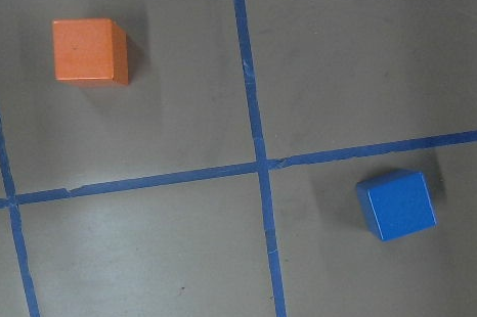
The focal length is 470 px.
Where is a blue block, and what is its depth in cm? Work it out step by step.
Location: (396, 201)
Endpoints: (365, 214), (428, 193)
Size in pixels = sqrt((428 - 365)^2 + (214 - 193)^2) = 66 px
True size ≈ 5.6 cm
Depth = focal length * true size / size in pixels = 470 * 5.6 / 66 = 39.9 cm
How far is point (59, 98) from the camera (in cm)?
44.5
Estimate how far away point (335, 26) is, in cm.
43.0
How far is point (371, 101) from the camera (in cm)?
44.1
